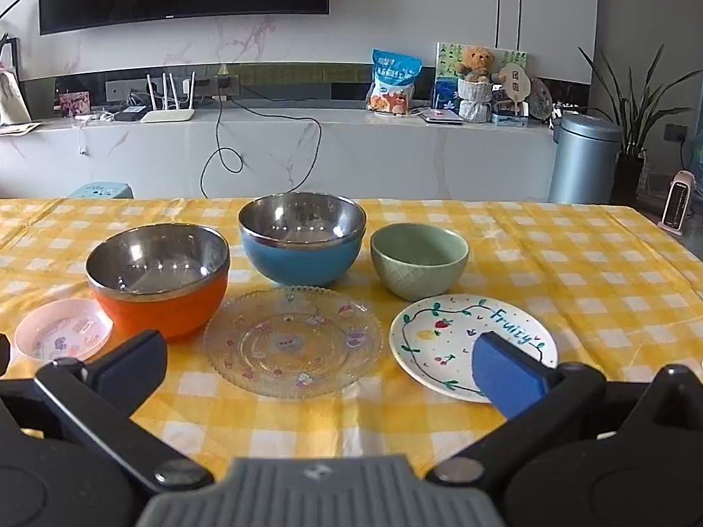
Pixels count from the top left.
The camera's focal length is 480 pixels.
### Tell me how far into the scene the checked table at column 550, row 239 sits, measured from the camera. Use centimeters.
58.4 centimeters

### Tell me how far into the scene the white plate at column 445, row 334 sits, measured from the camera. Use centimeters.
40.2 centimeters

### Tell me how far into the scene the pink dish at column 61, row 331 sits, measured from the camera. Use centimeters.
38.7 centimeters

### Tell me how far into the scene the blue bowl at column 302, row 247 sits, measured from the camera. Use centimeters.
41.8 centimeters

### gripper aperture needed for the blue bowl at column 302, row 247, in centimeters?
11.4 centimeters

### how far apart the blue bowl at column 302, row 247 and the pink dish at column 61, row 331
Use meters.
0.240 meters

